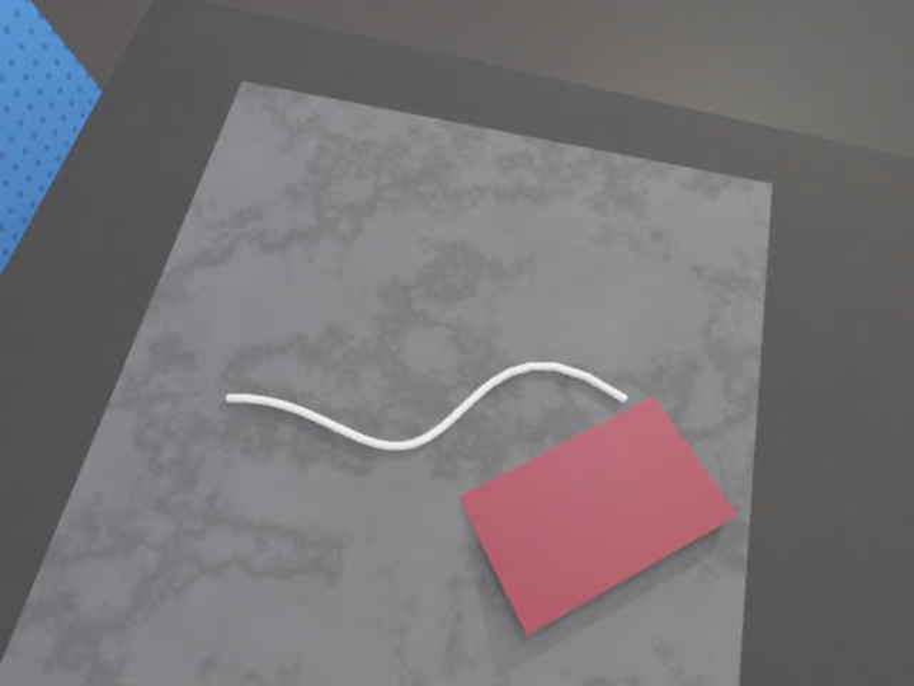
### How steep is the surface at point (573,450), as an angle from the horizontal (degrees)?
9

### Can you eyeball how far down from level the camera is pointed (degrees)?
72

